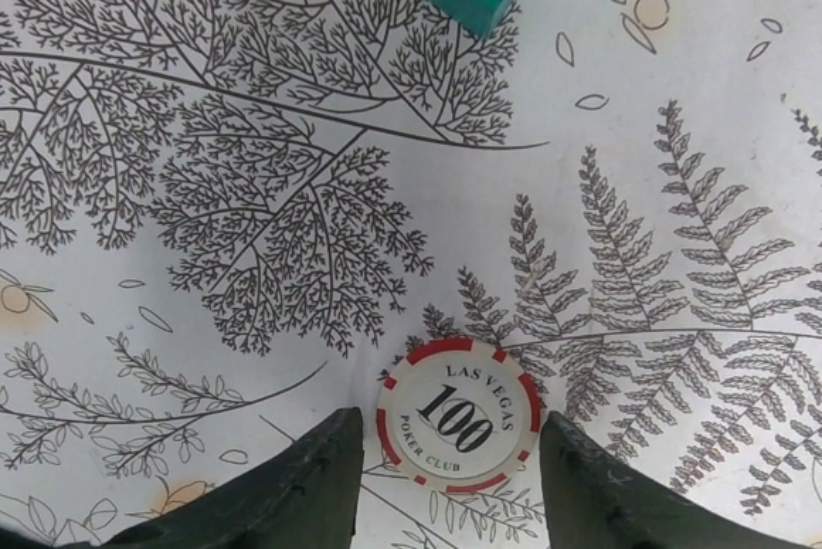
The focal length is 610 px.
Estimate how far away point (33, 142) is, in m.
0.134
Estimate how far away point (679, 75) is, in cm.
13.1
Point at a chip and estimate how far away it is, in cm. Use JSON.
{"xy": [458, 405], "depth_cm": 15.0}
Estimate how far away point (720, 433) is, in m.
0.154
